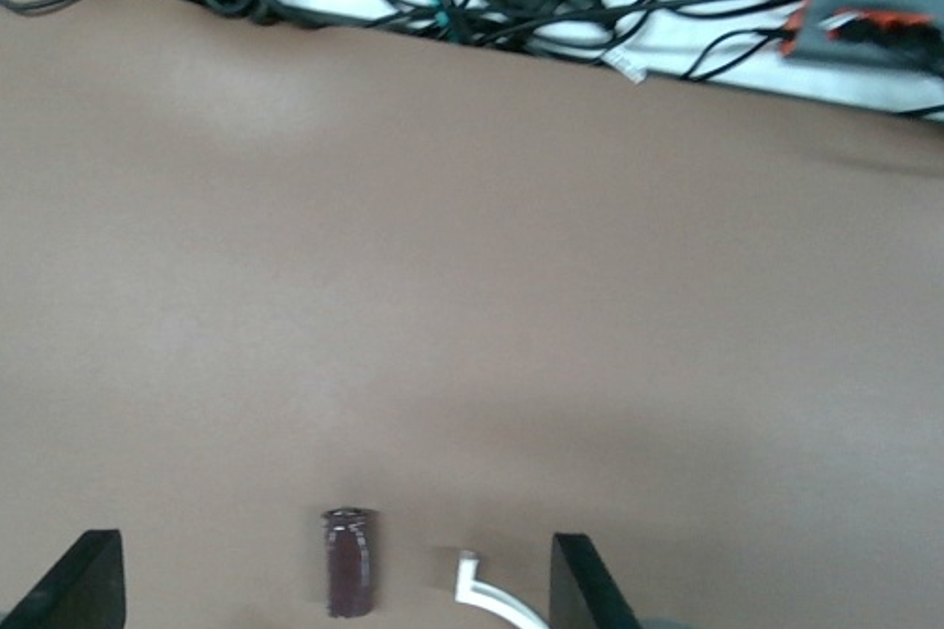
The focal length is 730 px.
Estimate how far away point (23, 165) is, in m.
0.520
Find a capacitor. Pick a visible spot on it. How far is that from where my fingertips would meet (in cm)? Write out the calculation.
Where the fingertips would meet: at (336, 572), depth ~ 16.4 cm
Capacitor: at (349, 562), depth ~ 45.2 cm
Forward = object depth - fingertip depth = 45.2 - 16.4 = 28.8 cm
Right of the fingertips ~ -1.0 cm
Down from the fingertips ~ 10.3 cm
Total distance = sqrt(forward**2 + right**2 + down**2) = sqrt(28.8**2 + (-1.0)**2 + 10.3**2) = 30.6 cm
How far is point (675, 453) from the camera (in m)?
0.464
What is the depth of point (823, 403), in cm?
46.1
